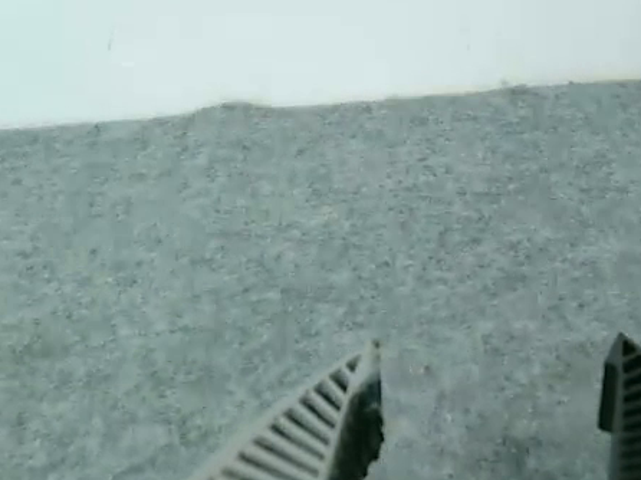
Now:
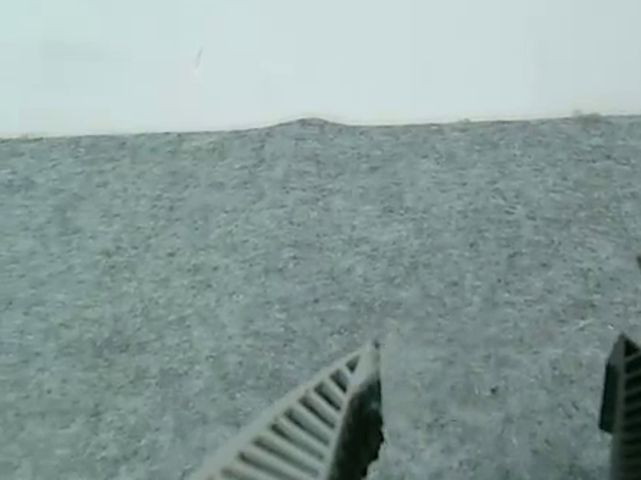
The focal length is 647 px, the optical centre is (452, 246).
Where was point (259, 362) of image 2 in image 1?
[189, 357]
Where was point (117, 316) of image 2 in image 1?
[37, 320]
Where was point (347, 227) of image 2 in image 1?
[275, 213]
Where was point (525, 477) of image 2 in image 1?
[459, 452]
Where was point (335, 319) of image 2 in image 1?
[266, 308]
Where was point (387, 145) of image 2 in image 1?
[314, 126]
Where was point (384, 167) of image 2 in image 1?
[312, 149]
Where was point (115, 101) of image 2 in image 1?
[23, 93]
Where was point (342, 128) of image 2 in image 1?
[267, 110]
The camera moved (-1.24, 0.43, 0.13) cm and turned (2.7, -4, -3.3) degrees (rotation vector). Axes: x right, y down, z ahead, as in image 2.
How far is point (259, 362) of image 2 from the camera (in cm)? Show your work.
In image 1: (189, 357)
Lens distortion: small
Without the rotation = (189, 357) rotated by (-2.7, 4, 3.3) degrees = (232, 372)
Shift in x = 232 − 259 = -27 px
Pixels from centre = 232 − 452 = -220 px
Depth = (focal length × move right − pixels from centre × move ahead) ÷ shift = (647 × (-1.24) − (-220) × 0.13) ÷ (-27) = (-802.28 − (-28.6)) ÷ (-27) = -773.68 ÷ (-27) = 28.7 cm
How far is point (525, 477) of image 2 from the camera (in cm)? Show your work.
In image 1: (459, 452)
Lens distortion: small
Without the rotation = (459, 452) rotated by (-2.7, 4, 3.3) degrees = (492, 488)
Shift in x = 492 − 525 = -33 px
Pixels from centre = 492 − 452 = 40 px
Depth = (focal length × move right − pixels from centre × move ahead) ÷ shift = (647 × (-1.24) − 40 × 0.13) ÷ (-33) = (-802.28 − 5.2) ÷ (-33) = -807.48 ÷ (-33) = 24.5 cm
